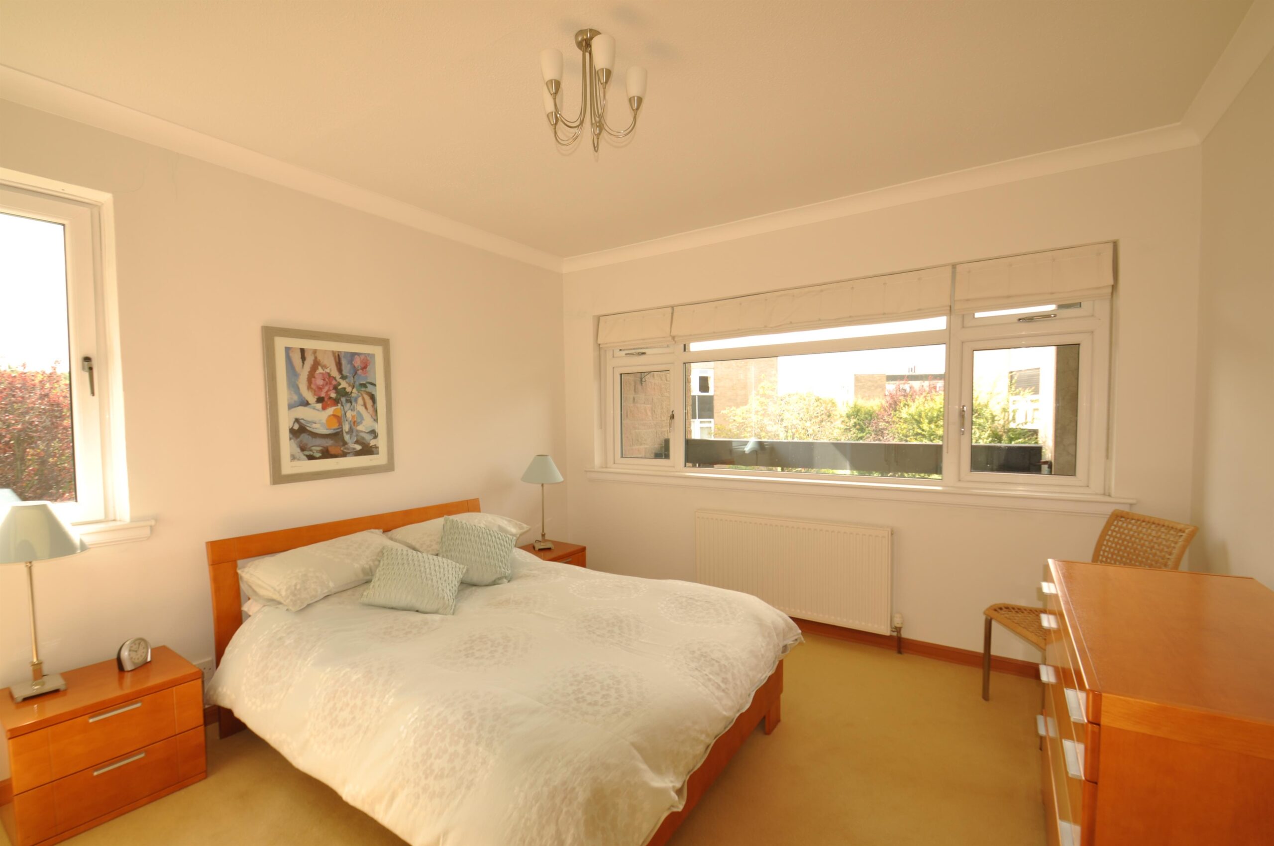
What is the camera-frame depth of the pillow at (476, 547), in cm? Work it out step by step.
Opposite edges: (438, 552), (512, 552)
True size across the line of sight: about 39.6 cm
Size in pixels = 512 - 438 = 74 px
Focal length: about 530 px
Distance from the camera = focal length * true size / size in pixels = 530 * 39.6 / 74 = 283.6 cm
